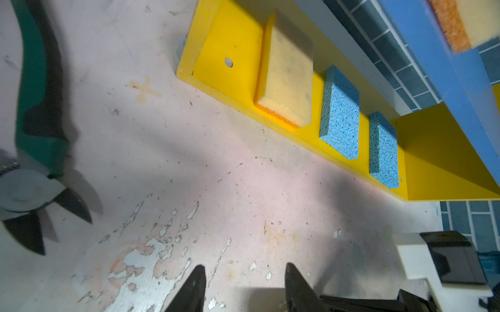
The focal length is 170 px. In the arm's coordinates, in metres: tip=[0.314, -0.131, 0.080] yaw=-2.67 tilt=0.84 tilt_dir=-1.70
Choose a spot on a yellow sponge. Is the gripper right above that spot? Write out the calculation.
Yellow sponge: pixel (283, 94)
Where the gripper would land: (197, 247)
Error right in the picture ~ 0.074 m
Error up in the picture ~ 0.142 m
Picture right, in the arm's axes = (cos(yaw), sin(yaw)) = (cos(-2.67), sin(-2.67)) = (-0.891, -0.454)
Picture up, in the arm's axes = (-sin(yaw), cos(yaw)) = (0.454, -0.891)
Move = error right * picture right + error up * picture up = 0.074 * (-0.891, -0.454) + 0.142 * (0.454, -0.891) = (-0.001, -0.160) m
Goal = tip + move = (0.314, -0.131) + (-0.001, -0.160) = (0.313, -0.291) m
Distance to move = sqrt((-0.001)**2 + (-0.160)**2) = 0.160 m
Lined up (within 0.02 m)? 0.160 >= 0.02, so no
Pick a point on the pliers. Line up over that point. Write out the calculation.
Pliers: pixel (40, 187)
Where the gripper would land: (197, 247)
Error right in the picture ~ -0.098 m
Error up in the picture ~ 0.043 m
Picture right, in the arm's axes = (cos(yaw), sin(yaw)) = (cos(-2.67), sin(-2.67)) = (-0.891, -0.454)
Picture up, in the arm's axes = (-sin(yaw), cos(yaw)) = (0.454, -0.891)
Move = error right * picture right + error up * picture up = -0.098 * (-0.891, -0.454) + 0.043 * (0.454, -0.891) = (0.107, 0.006) m
Goal = tip + move = (0.314, -0.131) + (0.107, 0.006) = (0.421, -0.125) m
Distance to move = sqrt(0.107**2 + 0.006**2) = 0.107 m
Lined up to begin with (within 0.02 m)? 0.107 >= 0.02, so no
